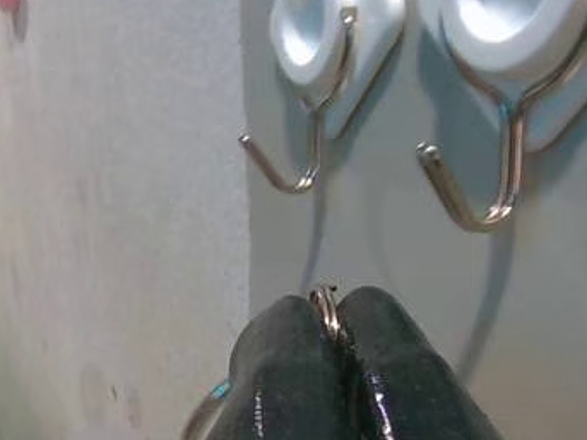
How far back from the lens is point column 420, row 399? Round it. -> 7 centimetres
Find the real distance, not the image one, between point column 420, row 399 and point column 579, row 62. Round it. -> 7 centimetres
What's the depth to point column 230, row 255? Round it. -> 26 centimetres
